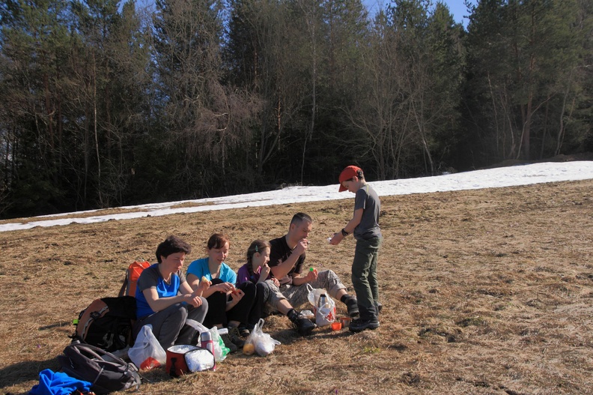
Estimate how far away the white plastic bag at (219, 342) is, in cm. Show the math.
Edge pixels: (214, 326), (221, 361)
Real span ~ 28.6 cm
Span in pixels = sqrt((221 - 214)**2 + (361 - 326)**2) = 36 px
Focal length ~ 480 px
Distance = focal length * real span / span in pixels = 480 * 28.6 / 36 = 381.3 cm
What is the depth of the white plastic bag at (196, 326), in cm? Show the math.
Edge pixels: (187, 319), (206, 331)
Real span ~ 18.4 cm
Span in pixels = sqrt((206 - 187)**2 + (331 - 319)**2) = 22 px
Distance = focal length * real span / span in pixels = 480 * 18.4 / 22 = 401.5 cm
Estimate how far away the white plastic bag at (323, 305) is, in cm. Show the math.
Edge pixels: (309, 284), (323, 327)
Real span ~ 42.0 cm
Span in pixels = sqrt((323 - 309)**2 + (327 - 284)**2) = 45 px
Distance = focal length * real span / span in pixels = 480 * 42.0 / 45 = 448.0 cm
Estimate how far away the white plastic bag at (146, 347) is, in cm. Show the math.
Edge pixels: (143, 326), (164, 365)
Real span ~ 34.0 cm
Span in pixels = sqrt((164 - 143)**2 + (365 - 326)**2) = 44 px
Distance = focal length * real span / span in pixels = 480 * 34.0 / 44 = 370.9 cm
